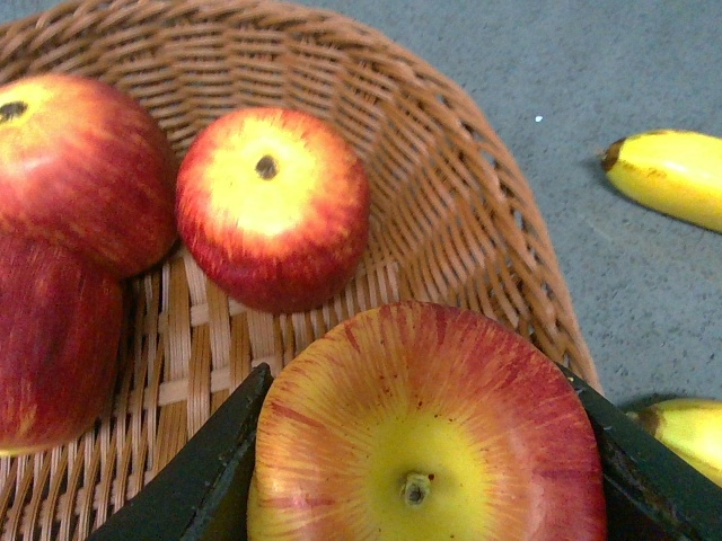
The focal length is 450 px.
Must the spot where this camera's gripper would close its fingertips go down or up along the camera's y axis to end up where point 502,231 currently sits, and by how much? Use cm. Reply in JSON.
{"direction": "up", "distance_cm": 3.7}

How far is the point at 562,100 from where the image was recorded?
277mm

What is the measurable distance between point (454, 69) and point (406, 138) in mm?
125

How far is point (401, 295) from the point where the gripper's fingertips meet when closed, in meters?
0.095

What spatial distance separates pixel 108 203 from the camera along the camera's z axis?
0.146m

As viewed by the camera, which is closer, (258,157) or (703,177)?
(258,157)

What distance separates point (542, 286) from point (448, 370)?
8.3cm

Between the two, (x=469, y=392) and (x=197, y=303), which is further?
(x=197, y=303)

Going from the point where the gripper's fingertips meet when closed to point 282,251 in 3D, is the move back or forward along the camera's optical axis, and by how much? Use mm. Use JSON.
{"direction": "forward", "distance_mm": 37}

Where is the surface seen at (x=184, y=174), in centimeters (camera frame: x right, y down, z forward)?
(-5.8, -3.4, 14.7)

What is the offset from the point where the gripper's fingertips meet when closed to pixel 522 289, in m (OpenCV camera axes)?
(0.045, -0.017, 0.047)

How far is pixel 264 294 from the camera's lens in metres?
0.151

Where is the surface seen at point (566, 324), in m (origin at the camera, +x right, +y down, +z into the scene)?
(0.063, 0.014, 0.137)

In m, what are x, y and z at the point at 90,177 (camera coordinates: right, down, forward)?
(-0.085, -0.032, 0.141)

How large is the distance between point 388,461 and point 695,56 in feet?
1.225

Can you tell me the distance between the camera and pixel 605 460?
7.3 centimetres

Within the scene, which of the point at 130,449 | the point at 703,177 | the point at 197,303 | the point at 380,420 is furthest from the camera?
the point at 703,177

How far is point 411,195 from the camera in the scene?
0.192m

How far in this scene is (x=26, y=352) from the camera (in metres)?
0.118

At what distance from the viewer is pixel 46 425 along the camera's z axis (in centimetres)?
12.6

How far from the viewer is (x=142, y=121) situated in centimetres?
15.8

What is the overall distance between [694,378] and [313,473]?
0.211m

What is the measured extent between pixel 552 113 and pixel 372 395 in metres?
0.257

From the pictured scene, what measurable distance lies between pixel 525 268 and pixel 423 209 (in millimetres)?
53

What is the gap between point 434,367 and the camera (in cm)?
7.5

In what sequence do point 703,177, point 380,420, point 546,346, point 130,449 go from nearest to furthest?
point 380,420 → point 546,346 → point 130,449 → point 703,177

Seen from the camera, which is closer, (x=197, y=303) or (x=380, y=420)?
(x=380, y=420)
